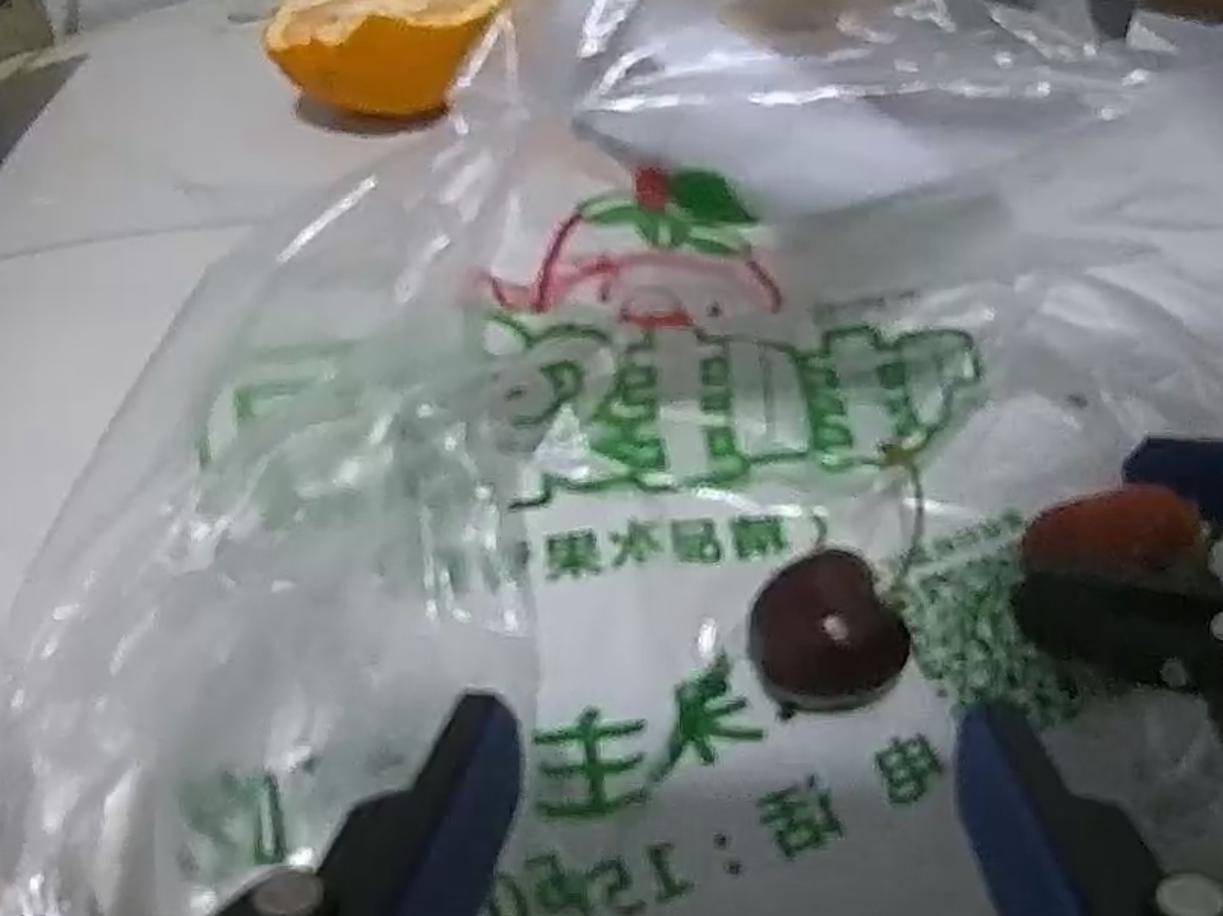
Question: Of the right or left border of the picture, which does the peeled orange segment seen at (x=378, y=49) sit nearer to?
Answer: left

Question: To keep a tool well away from the peeled orange segment, on which side of the dark cherry seen at (x=826, y=645) should it wait, right or left in the image?
Answer: right

Question: If a second camera were placed far out along the first camera's view direction, facing back at it, which object would it see as closer, the peeled orange segment or the dark cherry seen at (x=826, y=645)?
Answer: the peeled orange segment

Question: If you set aside whichever of the dark cherry seen at (x=826, y=645) and the peeled orange segment is farther from the camera, is the dark cherry seen at (x=826, y=645) what remains?
Answer: yes

Question: Which way, left or right, should the robot turn its wrist to bring the dark cherry seen at (x=826, y=645) to the middle of the picture?
Answer: right

